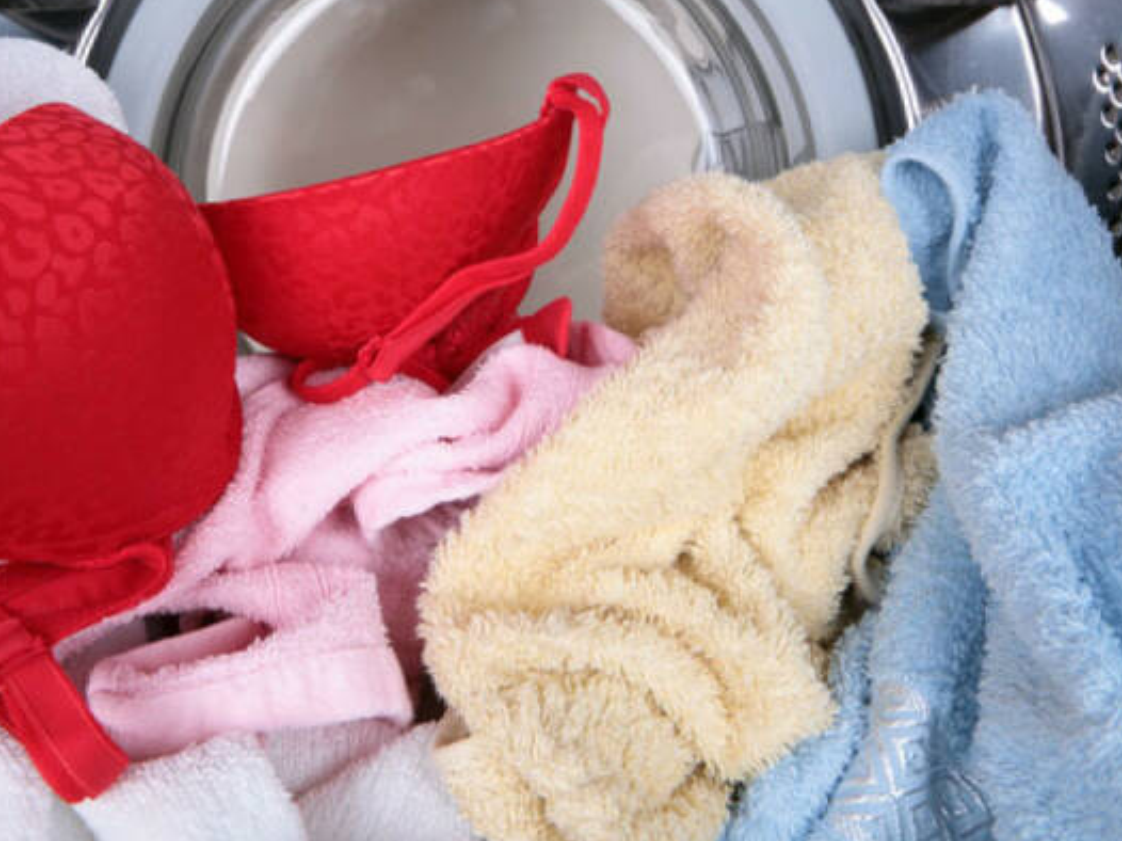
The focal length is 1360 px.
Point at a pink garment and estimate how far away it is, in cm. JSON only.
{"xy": [329, 547], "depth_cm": 52.8}
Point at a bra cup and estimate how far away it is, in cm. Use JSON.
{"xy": [30, 344], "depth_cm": 40.2}
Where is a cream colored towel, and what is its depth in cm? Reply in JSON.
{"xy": [677, 536], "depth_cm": 49.2}
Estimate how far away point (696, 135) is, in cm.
76.5
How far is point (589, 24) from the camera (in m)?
0.783
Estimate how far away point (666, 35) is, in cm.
77.5
